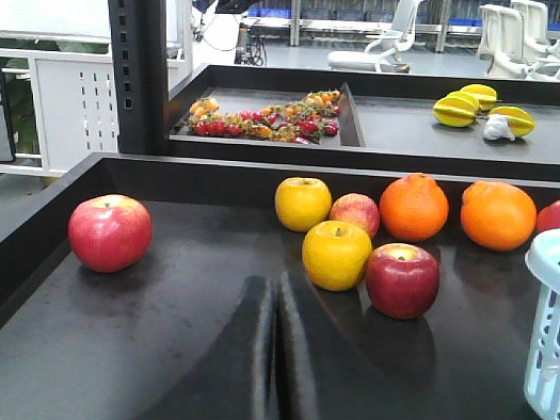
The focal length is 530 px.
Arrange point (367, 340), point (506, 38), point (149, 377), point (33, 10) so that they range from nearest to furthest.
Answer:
point (149, 377) < point (367, 340) < point (33, 10) < point (506, 38)

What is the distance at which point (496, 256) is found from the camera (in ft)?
2.402

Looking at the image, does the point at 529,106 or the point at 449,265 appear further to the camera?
the point at 529,106

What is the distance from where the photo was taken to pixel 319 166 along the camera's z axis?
0.902 metres

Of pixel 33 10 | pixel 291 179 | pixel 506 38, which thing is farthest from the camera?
pixel 506 38

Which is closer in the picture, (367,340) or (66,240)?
(367,340)

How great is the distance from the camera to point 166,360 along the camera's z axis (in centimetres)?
50.6

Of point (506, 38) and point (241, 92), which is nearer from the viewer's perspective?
point (241, 92)

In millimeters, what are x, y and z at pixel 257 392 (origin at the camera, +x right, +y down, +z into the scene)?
(-3, 25, 73)

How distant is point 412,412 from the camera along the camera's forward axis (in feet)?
0.222

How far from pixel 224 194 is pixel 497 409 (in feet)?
1.614

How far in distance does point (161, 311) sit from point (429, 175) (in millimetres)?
452

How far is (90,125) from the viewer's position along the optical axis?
1.618 metres

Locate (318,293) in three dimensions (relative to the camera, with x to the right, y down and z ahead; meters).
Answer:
(0.044, 0.099, 0.626)

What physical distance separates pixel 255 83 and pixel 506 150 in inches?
28.95

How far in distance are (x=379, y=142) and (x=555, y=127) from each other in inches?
19.64

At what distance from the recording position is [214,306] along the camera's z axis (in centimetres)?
59.1

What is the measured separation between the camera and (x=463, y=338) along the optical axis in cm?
56.7

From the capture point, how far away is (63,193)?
696 millimetres

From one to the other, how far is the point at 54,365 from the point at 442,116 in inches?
42.18

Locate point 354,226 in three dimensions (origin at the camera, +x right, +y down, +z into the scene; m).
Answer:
(0.089, 0.021, 0.640)

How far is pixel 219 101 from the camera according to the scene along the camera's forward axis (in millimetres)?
1412

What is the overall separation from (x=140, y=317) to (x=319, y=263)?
0.206m
